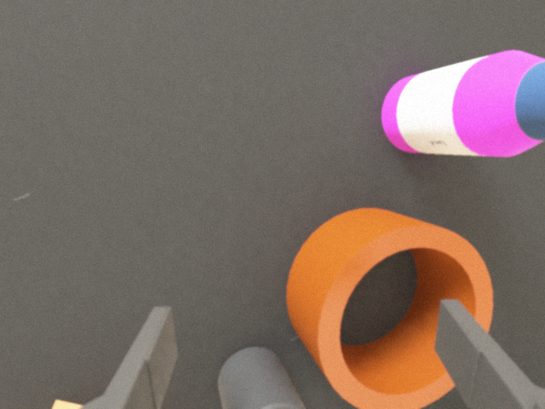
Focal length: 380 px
1. What's the length of the vector from the bottle at pixel 470,107 to the cylinder at pixel 256,382?
(1) 15.7cm
(2) 6.4cm
(3) 10.1cm
(4) 24.5cm
(1)
2. Less than 6.6cm from the camera: is that where the bottle at pixel 470,107 is?
(1) Yes
(2) No
(2)
3. The point at 513,198 farther than the point at 116,55 by?
(1) 7.5cm
(2) 12.7cm
(1)
4. What's the depth of the cylinder at pixel 256,382 in this frame?
(1) 3.9cm
(2) 18.6cm
(3) 40.5cm
(4) 8.6cm
(2)
5. Distance of the point at 188,258 relative to the point at 368,21?
(1) 15.9cm
(2) 1.5cm
(3) 3.3cm
(4) 7.3cm
(1)
